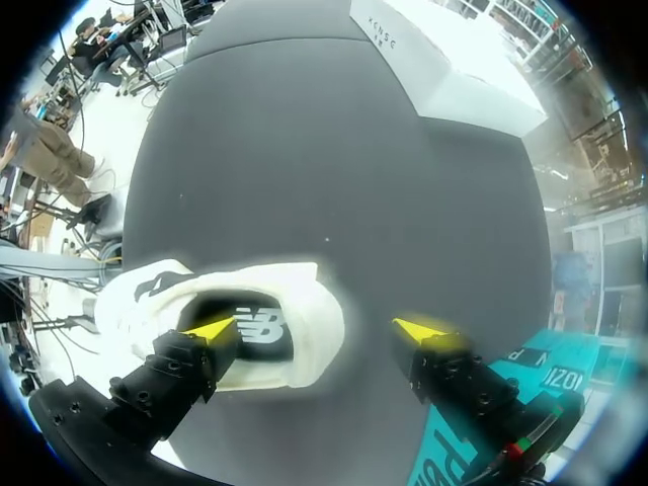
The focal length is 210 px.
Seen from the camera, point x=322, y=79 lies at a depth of 23 centimeters.
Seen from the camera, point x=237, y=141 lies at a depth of 22 centimeters.
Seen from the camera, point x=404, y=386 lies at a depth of 19 centimeters.
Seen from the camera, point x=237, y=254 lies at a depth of 20 centimeters.
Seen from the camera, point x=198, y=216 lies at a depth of 21 centimeters.
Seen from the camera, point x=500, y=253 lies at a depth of 21 centimeters.
